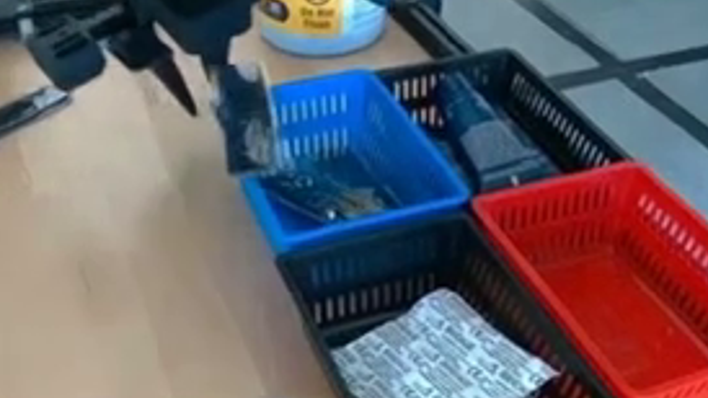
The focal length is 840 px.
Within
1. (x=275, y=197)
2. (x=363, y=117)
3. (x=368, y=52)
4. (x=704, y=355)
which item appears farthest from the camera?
(x=368, y=52)

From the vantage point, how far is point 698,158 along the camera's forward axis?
6.769ft

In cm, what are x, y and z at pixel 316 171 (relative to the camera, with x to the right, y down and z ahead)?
(-2.6, -1.7, 57.4)

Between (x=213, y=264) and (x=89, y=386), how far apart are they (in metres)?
0.112

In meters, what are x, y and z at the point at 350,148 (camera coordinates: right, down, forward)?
(-0.003, -0.033, 0.590)

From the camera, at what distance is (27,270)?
1.627 feet

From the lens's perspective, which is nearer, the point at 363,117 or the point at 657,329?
the point at 657,329

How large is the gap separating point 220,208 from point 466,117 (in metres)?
0.169

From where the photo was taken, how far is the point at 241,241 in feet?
1.713

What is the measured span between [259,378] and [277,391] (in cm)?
1.4

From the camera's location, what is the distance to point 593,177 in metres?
0.490

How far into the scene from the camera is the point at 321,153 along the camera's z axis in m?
0.587

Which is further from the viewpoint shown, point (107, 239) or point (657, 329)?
point (107, 239)

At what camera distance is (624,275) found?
0.503m

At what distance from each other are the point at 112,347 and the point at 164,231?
0.331 feet

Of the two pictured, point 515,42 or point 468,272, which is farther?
point 515,42

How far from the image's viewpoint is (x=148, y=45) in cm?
53.3

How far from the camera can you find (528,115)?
0.584m

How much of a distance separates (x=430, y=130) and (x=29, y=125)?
295 mm

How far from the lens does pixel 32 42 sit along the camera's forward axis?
0.517 metres

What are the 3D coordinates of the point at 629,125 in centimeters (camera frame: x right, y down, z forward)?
(69.2, -17.9, 218.2)

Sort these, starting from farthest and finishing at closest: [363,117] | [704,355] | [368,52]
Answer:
[368,52]
[363,117]
[704,355]
